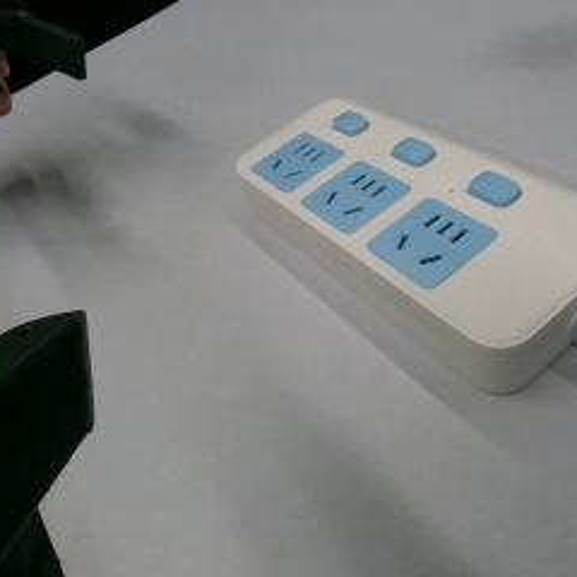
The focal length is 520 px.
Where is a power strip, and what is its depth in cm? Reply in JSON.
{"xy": [482, 253], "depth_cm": 17.5}
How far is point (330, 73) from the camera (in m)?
0.35
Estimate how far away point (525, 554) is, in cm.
14.1
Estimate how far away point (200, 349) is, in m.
0.23
